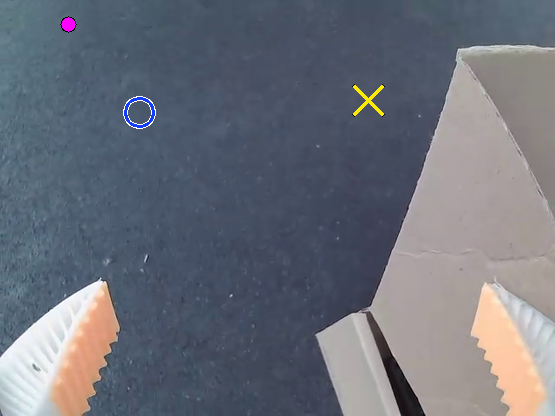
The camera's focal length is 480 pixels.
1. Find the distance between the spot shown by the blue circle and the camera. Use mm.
The depth is 312 millimeters.
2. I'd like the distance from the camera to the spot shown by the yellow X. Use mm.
345 millimeters.
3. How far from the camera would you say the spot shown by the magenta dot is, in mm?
The camera is 333 millimeters from the spot shown by the magenta dot.
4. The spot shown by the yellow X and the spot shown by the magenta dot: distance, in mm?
My estimate is 263 millimeters.
